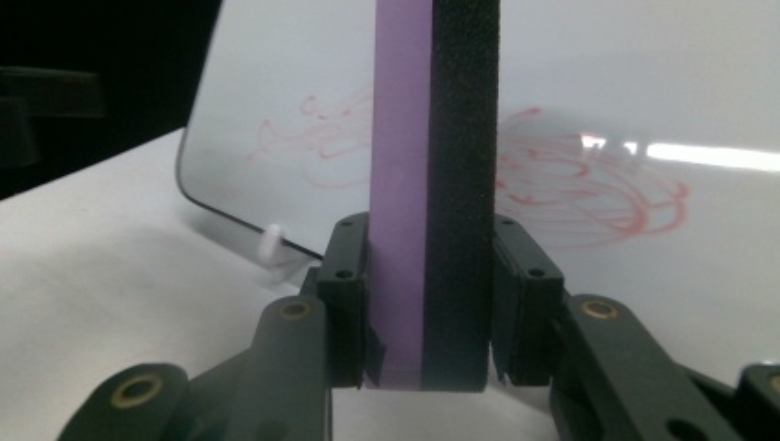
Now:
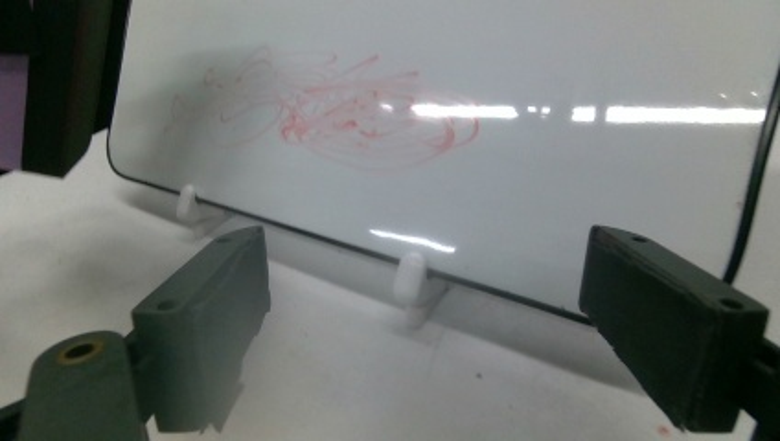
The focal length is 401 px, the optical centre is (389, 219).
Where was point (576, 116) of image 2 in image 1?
out of view
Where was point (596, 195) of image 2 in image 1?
out of view
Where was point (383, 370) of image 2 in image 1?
out of view
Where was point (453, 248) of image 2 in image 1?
hidden
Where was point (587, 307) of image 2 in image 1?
on the gripper
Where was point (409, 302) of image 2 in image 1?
hidden
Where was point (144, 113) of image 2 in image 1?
[224, 134]
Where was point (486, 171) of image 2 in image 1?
[694, 272]
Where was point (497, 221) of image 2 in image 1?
[709, 338]
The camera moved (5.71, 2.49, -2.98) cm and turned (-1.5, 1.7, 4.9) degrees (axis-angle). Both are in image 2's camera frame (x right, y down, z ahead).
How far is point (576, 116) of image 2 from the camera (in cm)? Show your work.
Match in image 1: out of view, so can't triangulate
Depth ~ 14.7 cm
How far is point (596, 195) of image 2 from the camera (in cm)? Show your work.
Match in image 1: out of view, so can't triangulate
Depth ~ 14.2 cm
